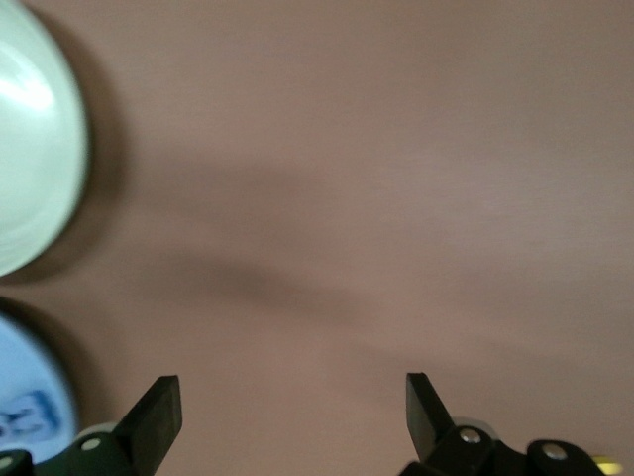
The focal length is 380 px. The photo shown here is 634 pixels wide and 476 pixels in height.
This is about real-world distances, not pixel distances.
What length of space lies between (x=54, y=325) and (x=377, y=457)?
25.9 cm

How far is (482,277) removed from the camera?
26.4 centimetres

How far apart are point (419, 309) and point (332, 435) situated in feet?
0.38

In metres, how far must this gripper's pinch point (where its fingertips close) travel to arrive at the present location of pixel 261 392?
0.13

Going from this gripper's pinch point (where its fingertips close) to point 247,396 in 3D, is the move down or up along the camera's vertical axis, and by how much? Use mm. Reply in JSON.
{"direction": "down", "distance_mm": 56}

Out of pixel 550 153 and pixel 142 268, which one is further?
pixel 142 268

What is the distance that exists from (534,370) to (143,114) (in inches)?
12.82

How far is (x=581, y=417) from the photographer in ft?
0.90

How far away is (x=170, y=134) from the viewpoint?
10.24 inches

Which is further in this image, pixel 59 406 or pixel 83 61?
pixel 59 406

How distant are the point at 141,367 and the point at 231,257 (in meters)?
0.11

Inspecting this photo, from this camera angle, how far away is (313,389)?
280mm

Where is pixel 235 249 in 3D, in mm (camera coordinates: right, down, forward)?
(-59, 7, 269)

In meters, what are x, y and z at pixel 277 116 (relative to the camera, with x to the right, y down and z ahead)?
(-0.027, -0.082, 0.255)

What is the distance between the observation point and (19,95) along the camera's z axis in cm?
25.2

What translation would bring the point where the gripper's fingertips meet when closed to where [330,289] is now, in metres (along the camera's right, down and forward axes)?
(0.019, -0.025, 0.106)

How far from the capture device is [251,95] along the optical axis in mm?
254

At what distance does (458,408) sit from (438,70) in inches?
9.23

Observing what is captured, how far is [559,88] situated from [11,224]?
381mm

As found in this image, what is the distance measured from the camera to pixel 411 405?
5.46 inches

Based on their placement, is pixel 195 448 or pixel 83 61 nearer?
pixel 83 61

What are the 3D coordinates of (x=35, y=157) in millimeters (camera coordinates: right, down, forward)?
(-193, -56, 258)

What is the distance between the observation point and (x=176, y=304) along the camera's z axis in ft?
0.90

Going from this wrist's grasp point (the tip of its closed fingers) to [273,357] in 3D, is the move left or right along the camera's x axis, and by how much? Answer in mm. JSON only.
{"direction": "left", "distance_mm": 22}

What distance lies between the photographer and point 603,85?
24.4cm
